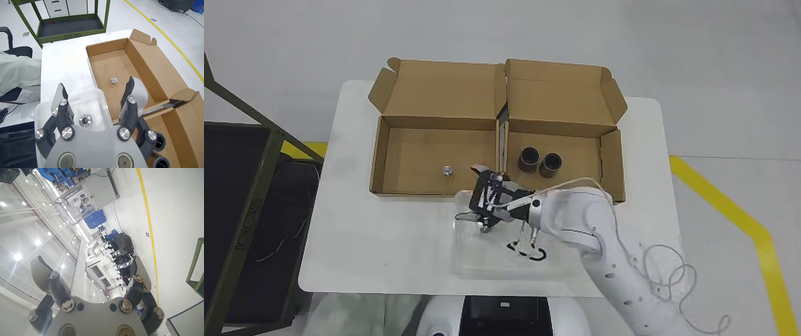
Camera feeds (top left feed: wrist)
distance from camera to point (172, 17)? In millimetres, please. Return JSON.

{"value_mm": 1927}

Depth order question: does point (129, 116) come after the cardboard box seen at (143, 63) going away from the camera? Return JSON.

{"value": false}

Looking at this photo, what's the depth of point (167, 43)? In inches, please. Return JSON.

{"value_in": 53.7}

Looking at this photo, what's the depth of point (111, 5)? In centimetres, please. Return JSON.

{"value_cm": 192.3}

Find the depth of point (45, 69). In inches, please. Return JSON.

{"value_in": 14.4}

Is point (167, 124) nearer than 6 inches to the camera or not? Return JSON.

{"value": false}

